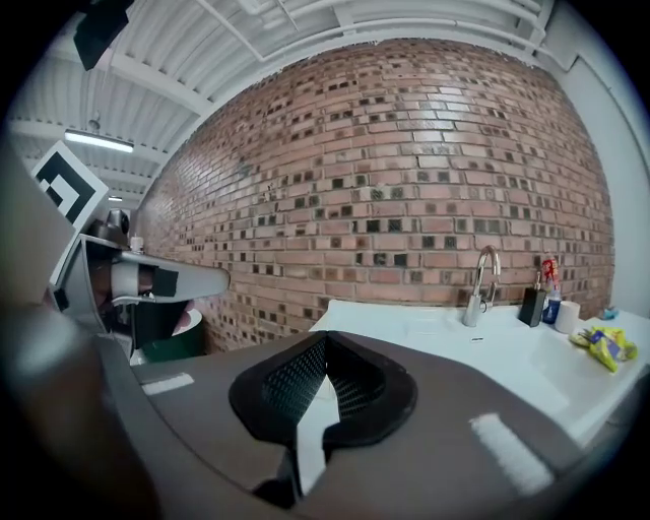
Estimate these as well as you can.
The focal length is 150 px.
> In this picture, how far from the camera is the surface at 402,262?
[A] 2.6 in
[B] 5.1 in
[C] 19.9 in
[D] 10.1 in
C
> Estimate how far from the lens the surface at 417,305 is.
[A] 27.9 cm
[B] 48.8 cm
B
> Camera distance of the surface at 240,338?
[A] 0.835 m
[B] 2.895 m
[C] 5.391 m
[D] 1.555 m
A
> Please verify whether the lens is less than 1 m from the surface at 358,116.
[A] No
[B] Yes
B
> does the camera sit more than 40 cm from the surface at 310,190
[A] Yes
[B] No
A
